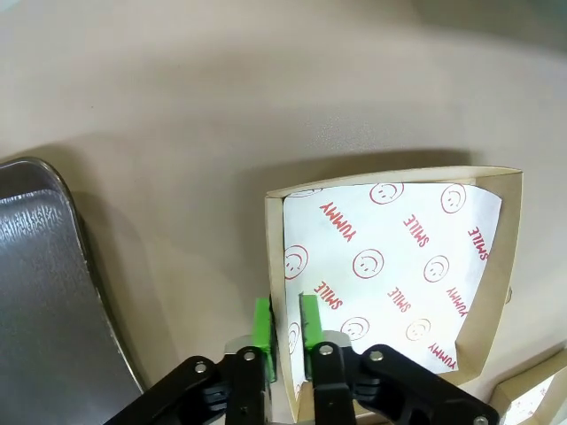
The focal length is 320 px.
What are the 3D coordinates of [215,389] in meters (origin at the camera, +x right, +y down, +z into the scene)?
(-0.021, 0.053, 0.088)

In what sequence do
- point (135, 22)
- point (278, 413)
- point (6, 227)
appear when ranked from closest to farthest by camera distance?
point (135, 22) < point (6, 227) < point (278, 413)

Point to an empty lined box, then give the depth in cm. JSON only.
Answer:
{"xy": [390, 266], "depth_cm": 17.2}

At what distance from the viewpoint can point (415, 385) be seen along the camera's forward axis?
0.079 m

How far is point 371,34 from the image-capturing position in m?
0.137

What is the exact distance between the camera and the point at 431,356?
0.195 metres

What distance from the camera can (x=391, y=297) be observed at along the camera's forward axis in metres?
0.178

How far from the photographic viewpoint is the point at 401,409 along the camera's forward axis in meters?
0.081

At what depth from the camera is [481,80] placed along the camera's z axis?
5.71 inches

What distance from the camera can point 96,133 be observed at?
141 mm

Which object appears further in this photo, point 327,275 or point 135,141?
point 327,275

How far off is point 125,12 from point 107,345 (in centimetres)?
19.4

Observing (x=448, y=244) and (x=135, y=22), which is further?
(x=448, y=244)

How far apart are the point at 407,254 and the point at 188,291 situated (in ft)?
0.406

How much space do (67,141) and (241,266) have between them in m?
0.117

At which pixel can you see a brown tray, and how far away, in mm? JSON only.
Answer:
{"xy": [43, 293], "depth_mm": 160}

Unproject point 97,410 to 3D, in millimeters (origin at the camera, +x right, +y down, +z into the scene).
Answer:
(-148, 154, 191)

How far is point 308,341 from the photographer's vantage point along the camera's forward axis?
0.106 m

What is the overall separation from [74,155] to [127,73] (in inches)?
2.02
